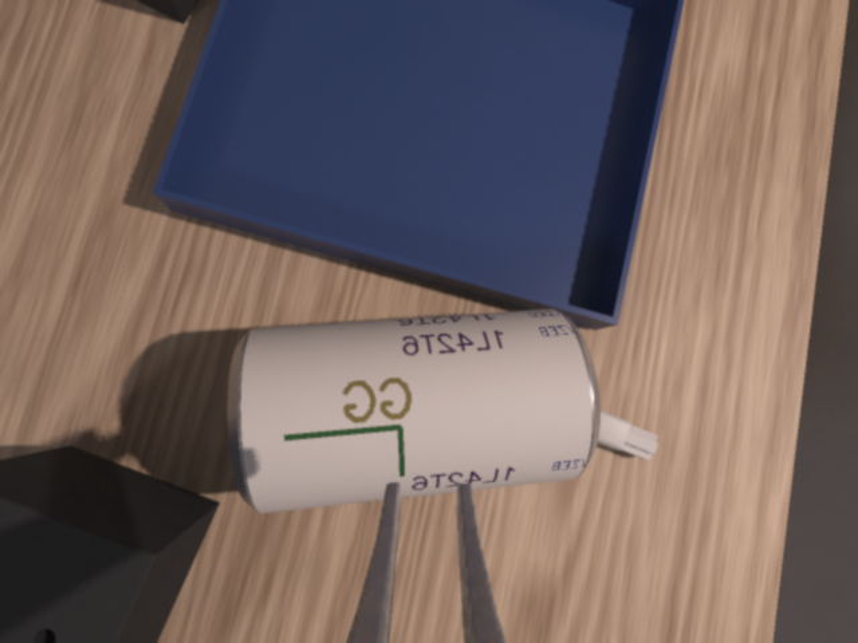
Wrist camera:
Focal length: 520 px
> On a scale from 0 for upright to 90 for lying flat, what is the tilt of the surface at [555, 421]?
approx. 75°
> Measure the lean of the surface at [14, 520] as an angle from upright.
approx. 90°
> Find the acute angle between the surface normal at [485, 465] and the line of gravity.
approx. 40°
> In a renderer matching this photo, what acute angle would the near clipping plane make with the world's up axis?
approx. 80°
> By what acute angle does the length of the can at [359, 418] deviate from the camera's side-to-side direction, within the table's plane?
approx. 5°
